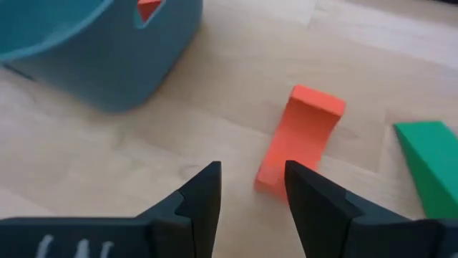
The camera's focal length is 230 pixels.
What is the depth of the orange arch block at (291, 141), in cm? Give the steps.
Actual size: about 2.8 cm
Endpoints: (274, 134), (321, 154)
Size in pixels = sqrt((321 - 274)^2 + (154 - 134)^2) = 51 px
Depth = focal length * actual size / size in pixels = 230 * 2.8 / 51 = 12.6 cm
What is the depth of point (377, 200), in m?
0.13
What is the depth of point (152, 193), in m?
0.14
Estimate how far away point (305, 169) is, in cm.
9.4
